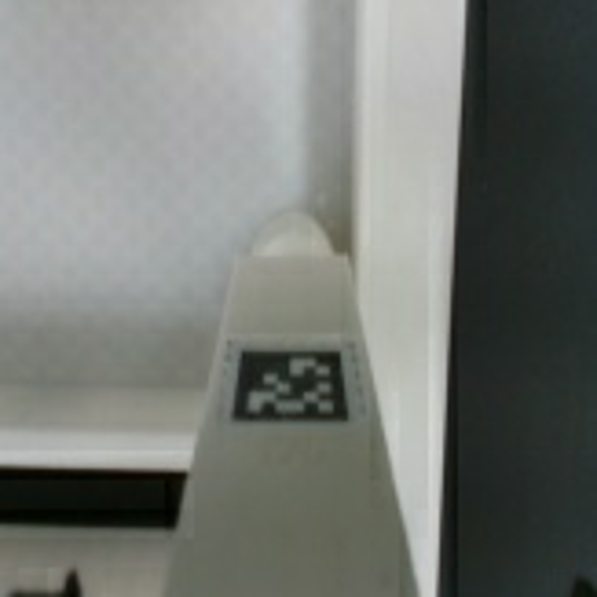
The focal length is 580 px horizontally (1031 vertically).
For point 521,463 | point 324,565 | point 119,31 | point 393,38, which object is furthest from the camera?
point 521,463

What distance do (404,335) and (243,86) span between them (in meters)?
0.07

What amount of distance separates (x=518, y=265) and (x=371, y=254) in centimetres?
6.1

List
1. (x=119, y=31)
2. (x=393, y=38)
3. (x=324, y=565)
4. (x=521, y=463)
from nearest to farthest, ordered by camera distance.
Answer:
(x=324, y=565) → (x=393, y=38) → (x=119, y=31) → (x=521, y=463)

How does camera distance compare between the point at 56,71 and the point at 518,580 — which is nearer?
the point at 56,71

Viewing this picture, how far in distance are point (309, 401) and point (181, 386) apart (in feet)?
0.35

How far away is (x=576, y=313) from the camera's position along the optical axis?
8.06 inches

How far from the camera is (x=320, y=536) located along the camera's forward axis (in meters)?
0.08

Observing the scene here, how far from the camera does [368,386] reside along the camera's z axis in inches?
4.35

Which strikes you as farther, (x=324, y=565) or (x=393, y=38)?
(x=393, y=38)

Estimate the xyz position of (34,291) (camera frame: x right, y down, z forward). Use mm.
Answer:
(-91, -1, 199)

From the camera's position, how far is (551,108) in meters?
0.20

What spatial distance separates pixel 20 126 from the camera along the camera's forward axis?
0.19 meters

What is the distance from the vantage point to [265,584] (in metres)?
0.07

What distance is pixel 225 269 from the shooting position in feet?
0.65

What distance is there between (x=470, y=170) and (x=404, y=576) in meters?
0.14

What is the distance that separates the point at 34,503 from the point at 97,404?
40mm

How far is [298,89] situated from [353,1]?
23 mm

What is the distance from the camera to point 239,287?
0.14 metres

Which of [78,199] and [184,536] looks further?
[78,199]

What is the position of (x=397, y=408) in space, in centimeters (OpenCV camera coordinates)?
(3.0, 1.9, 17.8)

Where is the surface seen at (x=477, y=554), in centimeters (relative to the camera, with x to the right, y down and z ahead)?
(6.7, 5.4, 21.6)

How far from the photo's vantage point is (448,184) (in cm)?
17.0
